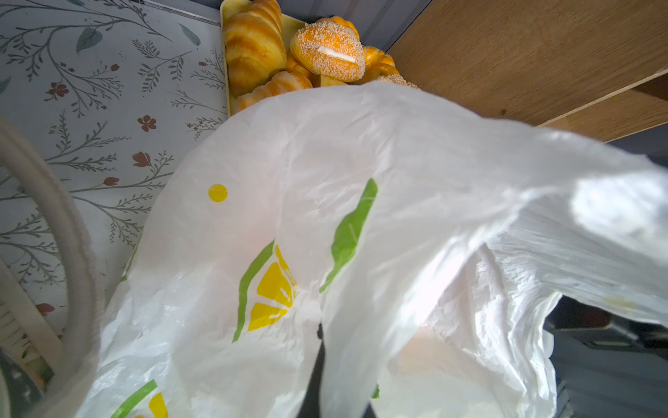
| the spot at pixel (523, 299) range from camera | 171 mm |
| the spot at pixel (586, 51) camera depth | 255 mm |
| the spot at pixel (102, 174) depth from viewpoint | 226 mm |
| the spot at pixel (496, 60)/the spot at pixel (165, 94) closer to camera | the spot at pixel (165, 94) |
| the spot at pixel (538, 87) distance from viewpoint | 290 mm |
| the spot at pixel (586, 51) ↔ the spot at pixel (102, 174) distance | 516 mm |
| true distance the spot at pixel (538, 87) to the spot at pixel (165, 94) | 448 mm |
